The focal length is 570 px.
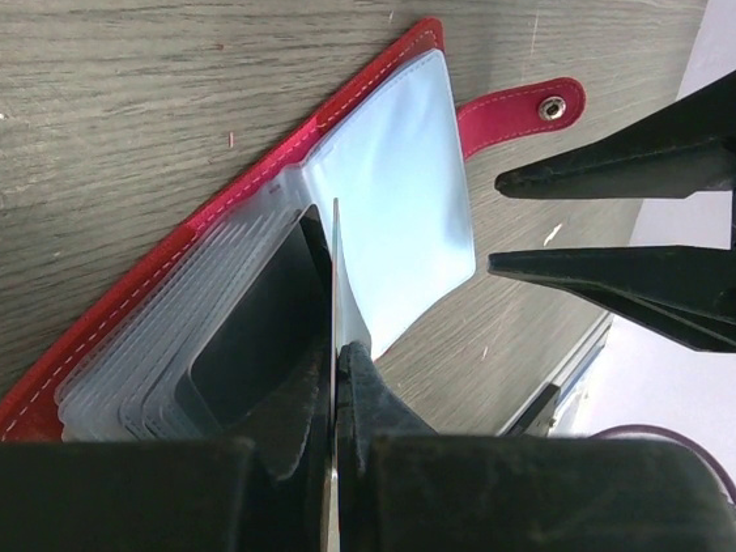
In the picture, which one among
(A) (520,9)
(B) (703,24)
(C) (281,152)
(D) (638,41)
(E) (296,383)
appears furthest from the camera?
(B) (703,24)

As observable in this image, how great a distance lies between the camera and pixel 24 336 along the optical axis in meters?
0.101

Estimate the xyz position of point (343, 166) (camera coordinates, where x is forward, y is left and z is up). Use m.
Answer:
(0.150, 0.007, 0.029)

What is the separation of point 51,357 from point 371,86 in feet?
0.338

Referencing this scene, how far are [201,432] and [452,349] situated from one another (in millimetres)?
188

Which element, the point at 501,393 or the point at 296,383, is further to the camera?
the point at 501,393

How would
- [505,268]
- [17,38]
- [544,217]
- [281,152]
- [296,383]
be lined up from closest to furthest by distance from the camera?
[17,38]
[296,383]
[281,152]
[505,268]
[544,217]

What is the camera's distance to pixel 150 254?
117 mm

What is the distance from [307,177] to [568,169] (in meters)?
0.086

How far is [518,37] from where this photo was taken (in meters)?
0.227

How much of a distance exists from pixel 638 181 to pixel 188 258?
138mm

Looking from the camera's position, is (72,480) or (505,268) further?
(505,268)

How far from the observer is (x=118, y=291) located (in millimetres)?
112

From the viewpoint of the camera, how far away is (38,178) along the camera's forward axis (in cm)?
9.4

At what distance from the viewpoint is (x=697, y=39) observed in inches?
20.71

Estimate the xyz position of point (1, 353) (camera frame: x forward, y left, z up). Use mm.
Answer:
(98, 66, -14)

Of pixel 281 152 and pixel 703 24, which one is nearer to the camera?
pixel 281 152

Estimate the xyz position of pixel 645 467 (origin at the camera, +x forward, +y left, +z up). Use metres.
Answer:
(0.034, -0.016, -0.011)

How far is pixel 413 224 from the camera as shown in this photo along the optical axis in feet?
0.607

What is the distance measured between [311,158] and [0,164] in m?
0.068

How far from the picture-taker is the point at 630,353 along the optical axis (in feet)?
2.238

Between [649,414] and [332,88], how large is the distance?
677 millimetres

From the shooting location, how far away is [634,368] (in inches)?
26.94
